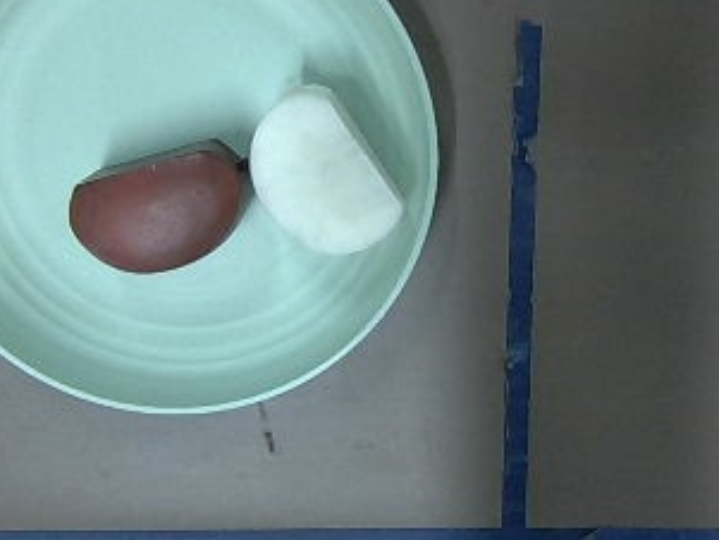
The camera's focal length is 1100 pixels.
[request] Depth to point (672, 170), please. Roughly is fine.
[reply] Estimated at 43 centimetres.
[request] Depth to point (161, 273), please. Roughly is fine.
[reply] Estimated at 45 centimetres.
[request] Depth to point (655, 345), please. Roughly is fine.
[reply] Estimated at 45 centimetres.
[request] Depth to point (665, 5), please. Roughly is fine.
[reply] Estimated at 42 centimetres.
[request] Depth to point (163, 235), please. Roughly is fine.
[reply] Estimated at 41 centimetres.
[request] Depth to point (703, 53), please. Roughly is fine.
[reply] Estimated at 42 centimetres.
